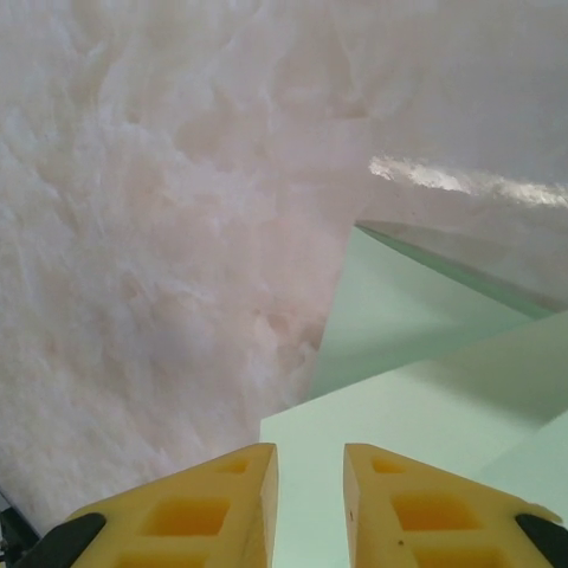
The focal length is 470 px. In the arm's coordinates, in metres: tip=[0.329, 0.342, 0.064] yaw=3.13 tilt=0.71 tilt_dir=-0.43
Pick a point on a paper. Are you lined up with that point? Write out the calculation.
Paper: pixel (454, 411)
Going straight down, the gripper lands at: (423, 384)
Gap right in the image ~ 0.010 m
Gap up in the image ~ -0.005 m
Image right, in the arm's axes = (cos(yaw), sin(yaw)) = (cos(3.13), sin(3.13)) = (-1.000, 0.012)
Image up, in the arm's axes = (-sin(yaw), cos(yaw)) = (-0.012, -1.000)
Move = gap right * image right + gap up * image up = 0.010 * (-1.000, 0.012) + (-0.005) * (-0.012, -1.000) = (-0.010, 0.005) m
New position = tip + move = (0.329, 0.342) + (-0.010, 0.005) = (0.319, 0.347) m
Distance to move = sqrt((-0.010)**2 + 0.005**2) = 0.011 m
Lined up (within 0.02 m)? 0.011 < 0.02, so yes
